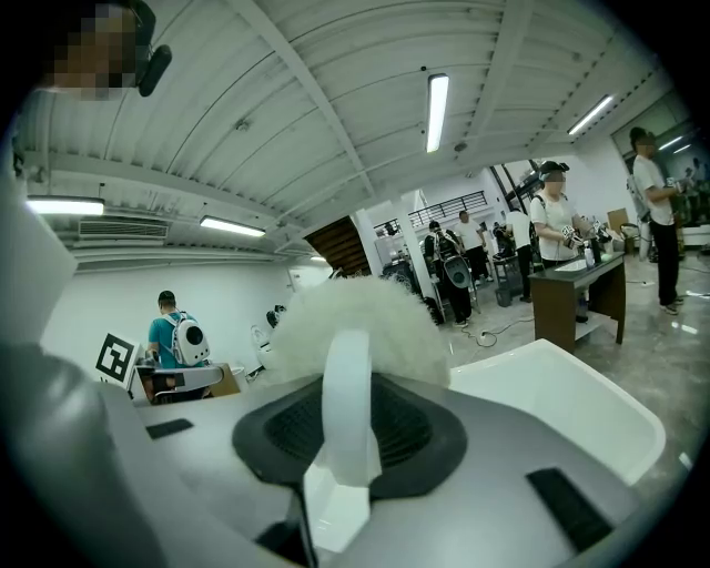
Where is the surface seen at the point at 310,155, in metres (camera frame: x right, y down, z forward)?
(-0.602, -1.727, 1.790)

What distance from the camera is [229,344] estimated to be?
297.7 centimetres

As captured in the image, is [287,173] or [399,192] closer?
[287,173]

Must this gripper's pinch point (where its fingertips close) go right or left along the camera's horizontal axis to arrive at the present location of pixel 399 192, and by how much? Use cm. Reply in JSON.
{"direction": "right", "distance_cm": 84.2}

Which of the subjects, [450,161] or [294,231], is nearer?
[450,161]

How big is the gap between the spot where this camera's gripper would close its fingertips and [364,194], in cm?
358.1

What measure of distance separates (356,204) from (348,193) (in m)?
0.30

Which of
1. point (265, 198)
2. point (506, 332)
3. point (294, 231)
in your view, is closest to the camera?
point (506, 332)

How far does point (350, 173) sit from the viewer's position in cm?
236.9

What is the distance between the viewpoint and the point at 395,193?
2.87m

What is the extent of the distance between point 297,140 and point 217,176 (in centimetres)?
109.9

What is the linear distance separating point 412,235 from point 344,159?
164.6 cm

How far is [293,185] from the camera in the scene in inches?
89.26

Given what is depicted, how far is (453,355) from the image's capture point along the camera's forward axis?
165.5 cm

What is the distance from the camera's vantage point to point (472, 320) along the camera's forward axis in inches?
87.70

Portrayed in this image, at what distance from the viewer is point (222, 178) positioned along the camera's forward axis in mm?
1549

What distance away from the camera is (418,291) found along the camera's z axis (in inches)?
121.33

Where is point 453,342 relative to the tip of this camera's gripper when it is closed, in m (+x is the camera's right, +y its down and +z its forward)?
(1.243, 0.629, 1.810)

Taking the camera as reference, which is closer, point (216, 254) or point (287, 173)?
point (287, 173)

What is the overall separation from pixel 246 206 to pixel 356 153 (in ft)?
5.91

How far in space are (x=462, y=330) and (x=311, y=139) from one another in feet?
10.28

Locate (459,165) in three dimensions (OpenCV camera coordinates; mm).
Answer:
(1977, -2362, 2473)

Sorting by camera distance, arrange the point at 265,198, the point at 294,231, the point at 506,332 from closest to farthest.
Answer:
the point at 506,332, the point at 265,198, the point at 294,231

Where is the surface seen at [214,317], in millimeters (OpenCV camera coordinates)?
(-2957, 601, 2848)

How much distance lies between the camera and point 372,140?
1761 mm

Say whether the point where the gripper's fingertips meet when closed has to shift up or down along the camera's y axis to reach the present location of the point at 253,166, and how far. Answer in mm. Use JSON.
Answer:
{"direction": "up", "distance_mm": 1582}

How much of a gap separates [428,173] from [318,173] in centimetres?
209.5
